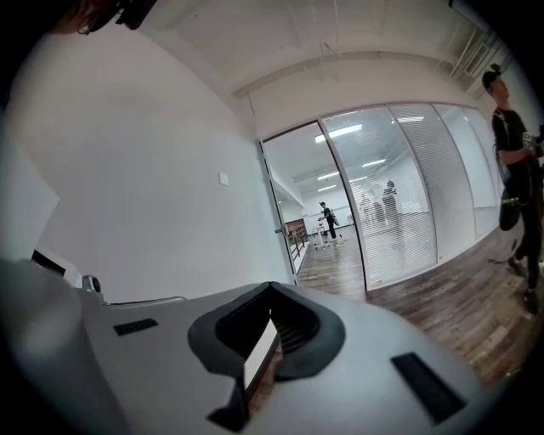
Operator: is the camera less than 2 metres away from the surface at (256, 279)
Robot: yes
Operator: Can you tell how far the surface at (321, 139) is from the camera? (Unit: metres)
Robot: 2.630
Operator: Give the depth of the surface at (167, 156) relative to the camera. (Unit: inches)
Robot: 18.8
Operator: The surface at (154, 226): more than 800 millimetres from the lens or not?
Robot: no
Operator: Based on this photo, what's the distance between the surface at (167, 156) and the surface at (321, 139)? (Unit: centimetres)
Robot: 313.1
